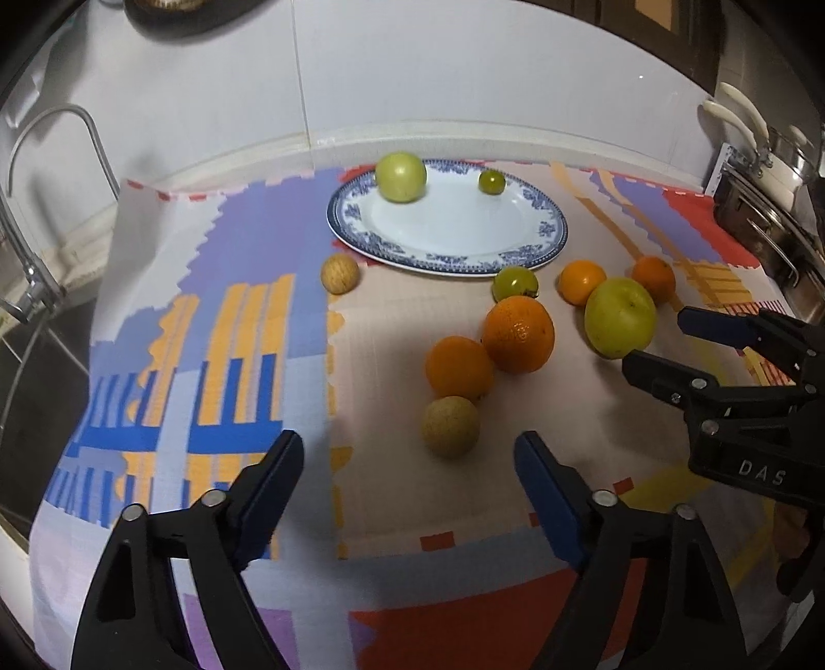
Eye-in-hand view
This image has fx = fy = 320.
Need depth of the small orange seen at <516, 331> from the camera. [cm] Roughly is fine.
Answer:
Approximately 15 cm.
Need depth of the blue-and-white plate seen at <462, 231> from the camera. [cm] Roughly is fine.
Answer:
Approximately 25 cm.
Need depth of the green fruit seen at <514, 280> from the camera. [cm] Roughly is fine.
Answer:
Approximately 18 cm.
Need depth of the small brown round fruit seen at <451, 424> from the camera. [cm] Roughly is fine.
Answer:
Approximately 13 cm.
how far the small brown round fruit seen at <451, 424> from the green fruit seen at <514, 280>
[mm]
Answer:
roughly 104 mm
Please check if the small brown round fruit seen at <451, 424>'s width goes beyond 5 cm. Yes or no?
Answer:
no
